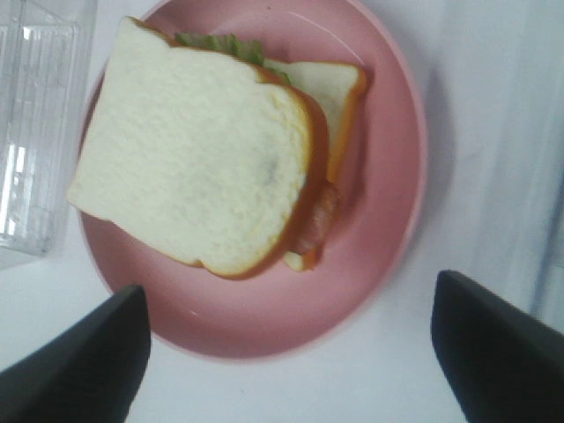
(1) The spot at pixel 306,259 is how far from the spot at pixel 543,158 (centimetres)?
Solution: 12.4 centimeters
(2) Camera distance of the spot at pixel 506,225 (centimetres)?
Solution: 21.7 centimeters
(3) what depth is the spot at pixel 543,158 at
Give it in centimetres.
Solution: 21.1 centimeters
